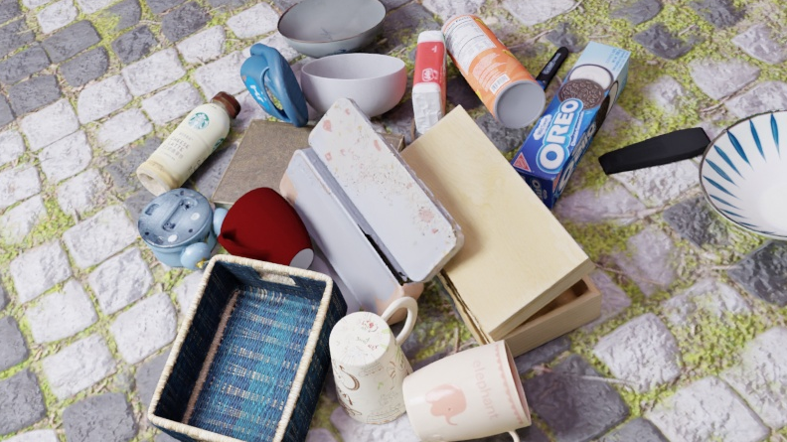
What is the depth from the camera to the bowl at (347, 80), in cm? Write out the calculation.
Opposite edges: (299, 80), (406, 87)
Physical size across the line of sight ~ 13.6 cm
Apparent size = sqrt((406 - 299)**2 + (87 - 80)**2) = 107 px
Focal length ~ 910 px
Depth = focal length * physical size / apparent size = 910 * 13.6 / 107 = 115.7 cm
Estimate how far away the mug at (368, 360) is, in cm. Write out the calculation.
Opposite edges: (397, 299), (386, 423)
Physical size across the line of sight ~ 12.3 cm
Apparent size = sqrt((397 - 386)**2 + (423 - 299)**2) = 124 px
Depth = focal length * physical size / apparent size = 910 * 12.3 / 124 = 90.3 cm
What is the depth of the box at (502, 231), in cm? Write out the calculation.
Opposite edges: (410, 143), (566, 333)
Physical size across the line of sight ~ 25.8 cm
Apparent size = sqrt((566 - 410)**2 + (333 - 143)**2) = 246 px
Depth = focal length * physical size / apparent size = 910 * 25.8 / 246 = 95.4 cm
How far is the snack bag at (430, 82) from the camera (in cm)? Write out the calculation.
Opposite edges: (427, 30), (427, 130)
Physical size across the line of sight ~ 12.6 cm
Apparent size = 130 - 30 = 100 px
Depth = focal length * physical size / apparent size = 910 * 12.6 / 100 = 114.7 cm
